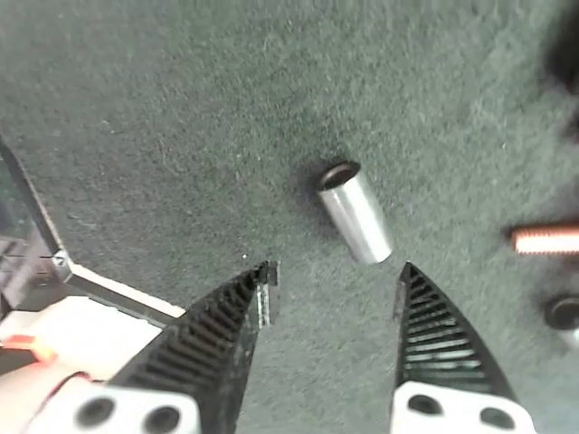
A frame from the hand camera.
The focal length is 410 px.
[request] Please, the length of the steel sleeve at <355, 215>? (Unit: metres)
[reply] I make the steel sleeve at <355, 215> about 0.043 metres.
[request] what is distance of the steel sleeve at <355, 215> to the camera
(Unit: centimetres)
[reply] Around 15.3 centimetres.
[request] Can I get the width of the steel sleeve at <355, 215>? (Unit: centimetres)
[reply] I'd estimate 1.8 centimetres.
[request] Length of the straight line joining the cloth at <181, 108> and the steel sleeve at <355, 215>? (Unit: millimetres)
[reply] 74 millimetres or so.
